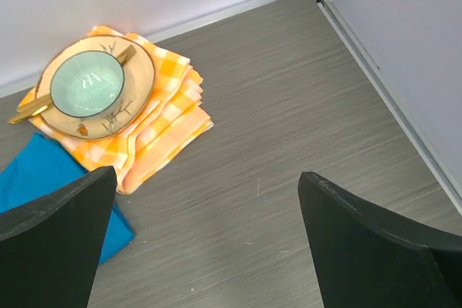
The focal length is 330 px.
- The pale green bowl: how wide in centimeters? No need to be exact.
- ~11 cm
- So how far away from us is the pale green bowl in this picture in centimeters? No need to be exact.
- ~50 cm
